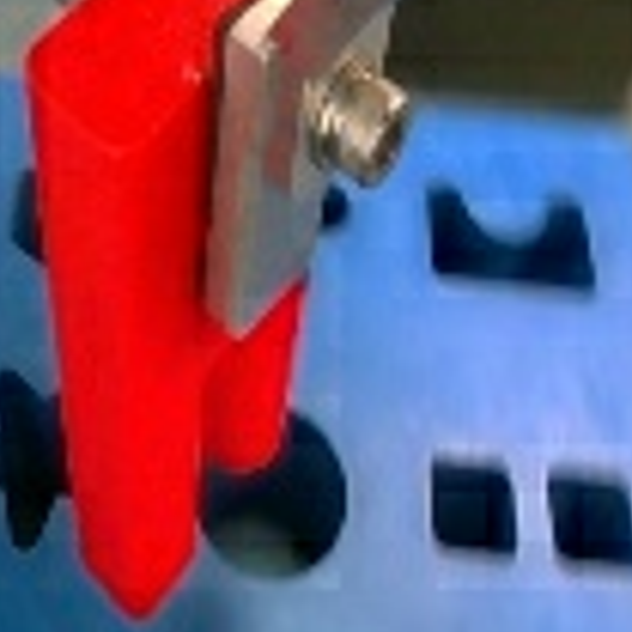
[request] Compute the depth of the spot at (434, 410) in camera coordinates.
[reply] approximately 289 mm
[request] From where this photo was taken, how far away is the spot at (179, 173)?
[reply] approximately 121 mm
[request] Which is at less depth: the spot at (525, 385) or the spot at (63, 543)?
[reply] the spot at (63, 543)
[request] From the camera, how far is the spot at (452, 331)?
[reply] approximately 304 mm
